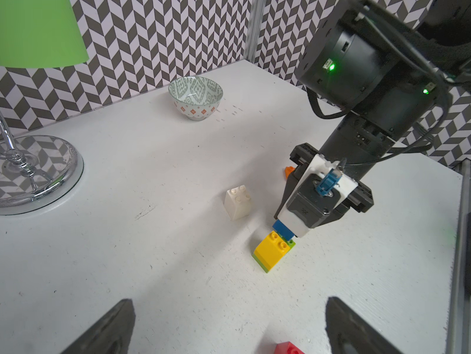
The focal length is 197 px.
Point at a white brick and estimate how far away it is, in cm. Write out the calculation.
Location: (237, 202)
Opposite edges: (232, 188), (243, 217)
Span in pixels = √((243 - 232)² + (217 - 188)²) = 31 px
True span ≈ 4.7 cm
Depth = focal length × true span / span in pixels = 197 × 4.7 / 31 = 29.9 cm
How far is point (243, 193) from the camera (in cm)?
30.2
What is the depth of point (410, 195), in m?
0.397
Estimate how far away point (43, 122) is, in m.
0.381
